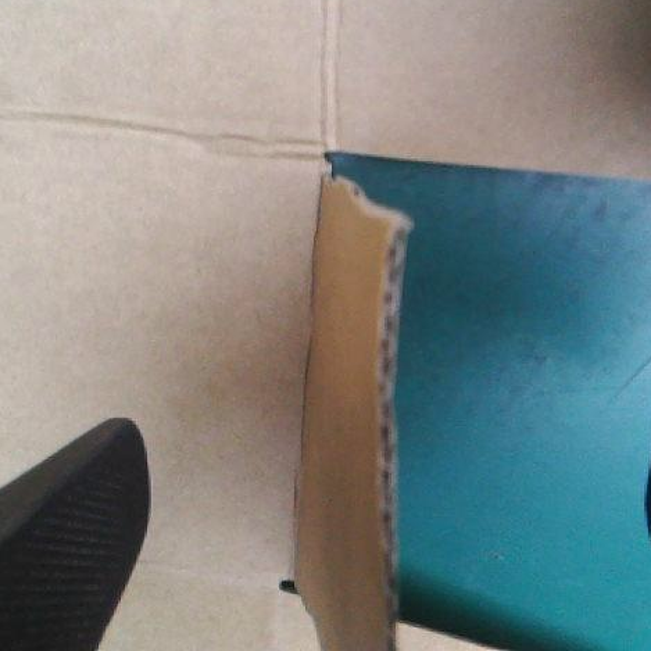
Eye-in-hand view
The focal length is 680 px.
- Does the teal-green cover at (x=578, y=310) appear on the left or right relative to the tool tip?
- Right
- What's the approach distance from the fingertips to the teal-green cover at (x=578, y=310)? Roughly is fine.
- ~3 centimeters
